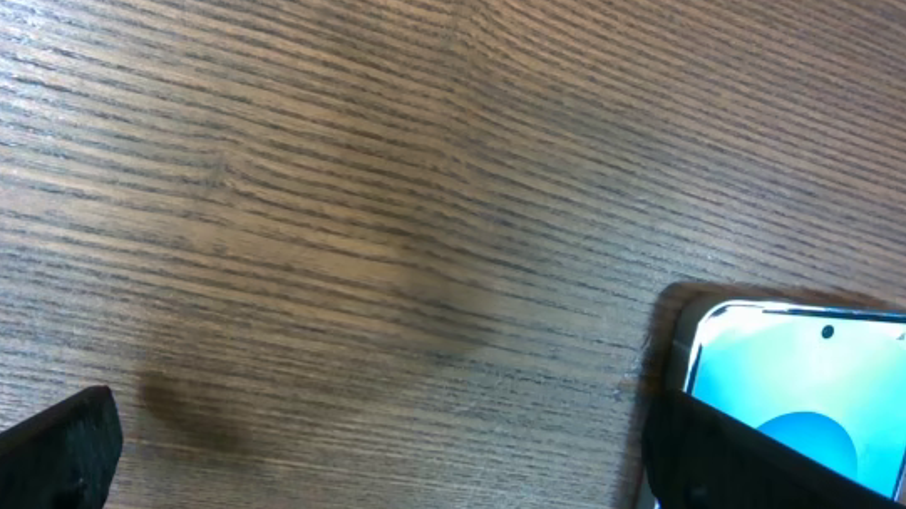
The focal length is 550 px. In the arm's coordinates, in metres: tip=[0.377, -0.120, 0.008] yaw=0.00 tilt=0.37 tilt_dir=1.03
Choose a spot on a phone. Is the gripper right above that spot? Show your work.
Phone: pixel (809, 370)
Spot straight below the gripper: (363, 369)
Offset right in the image ≈ 0.107 m
Offset up in the image ≈ -0.004 m
Image right, in the arm's axes = (cos(yaw), sin(yaw)) = (cos(0.00), sin(0.00)) = (1.000, 0.000)
Image up, in the arm's axes = (-sin(yaw), cos(yaw)) = (0.000, 1.000)
Move = offset right × image right + offset up × image up = 0.107 × (1.000, 0.000) + (-0.004) × (0.000, 1.000) = (0.107, -0.004) m
Target = tip + move = (0.377, -0.120) + (0.107, -0.004) = (0.484, -0.124) m
Length of the move = √(0.107² + (-0.004)²) = 0.107 m
Lined up (within 0.02 m)? 0.107 ≥ 0.02, so no
